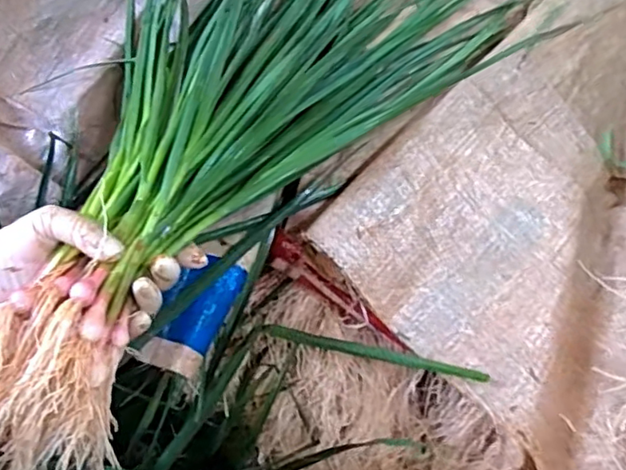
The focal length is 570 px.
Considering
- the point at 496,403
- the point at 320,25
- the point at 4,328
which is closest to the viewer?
the point at 4,328

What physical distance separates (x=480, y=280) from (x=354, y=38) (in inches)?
9.50

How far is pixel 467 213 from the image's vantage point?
50.5cm

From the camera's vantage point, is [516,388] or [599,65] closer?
[516,388]

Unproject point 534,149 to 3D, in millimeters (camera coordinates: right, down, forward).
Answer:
(185, -78, 539)

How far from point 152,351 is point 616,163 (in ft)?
1.483

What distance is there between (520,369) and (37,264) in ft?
1.148

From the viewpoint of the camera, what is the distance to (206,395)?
49.3 cm

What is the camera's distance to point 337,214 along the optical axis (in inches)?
18.00

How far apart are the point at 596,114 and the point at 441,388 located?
0.976 ft

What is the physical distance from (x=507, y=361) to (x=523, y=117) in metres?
0.216

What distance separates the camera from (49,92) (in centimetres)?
52.5

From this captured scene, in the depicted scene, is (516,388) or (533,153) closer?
(516,388)

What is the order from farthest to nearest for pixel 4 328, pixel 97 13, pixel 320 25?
pixel 97 13
pixel 320 25
pixel 4 328

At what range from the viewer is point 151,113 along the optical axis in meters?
0.444

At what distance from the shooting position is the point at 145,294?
13.87 inches

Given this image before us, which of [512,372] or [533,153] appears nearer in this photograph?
[512,372]

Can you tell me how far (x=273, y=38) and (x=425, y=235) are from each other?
0.692 ft

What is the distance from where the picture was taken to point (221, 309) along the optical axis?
44.1 cm

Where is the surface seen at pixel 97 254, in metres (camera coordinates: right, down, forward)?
(-0.136, 0.013, 0.339)

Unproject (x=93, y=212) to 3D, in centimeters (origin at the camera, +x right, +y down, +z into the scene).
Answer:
(-15.6, -1.6, 37.7)

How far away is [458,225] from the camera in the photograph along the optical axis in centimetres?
50.0

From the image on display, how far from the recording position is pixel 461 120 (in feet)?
1.701
